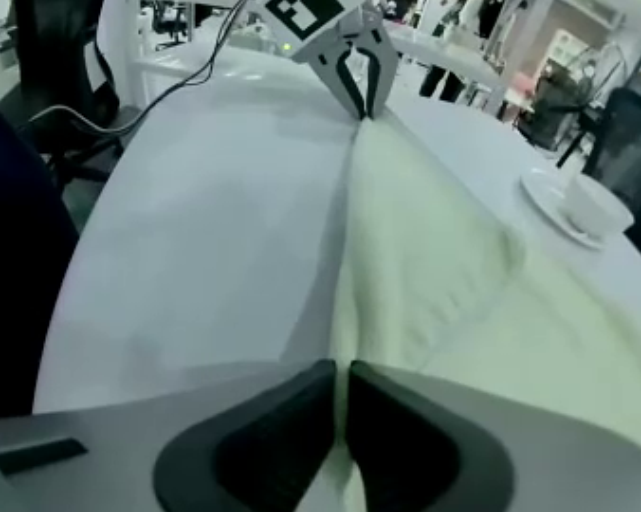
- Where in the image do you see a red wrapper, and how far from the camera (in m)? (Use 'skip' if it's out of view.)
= skip
- How far does the camera sit from pixel (133, 57), in m?
= 1.273
- Assess if the towel near (490, 298) is at a larger distance from the camera than pixel (183, 359). (Use 'skip' if it's out of view.)
= Yes
- depth of pixel (346, 338)
Report lengths in m.
= 0.156
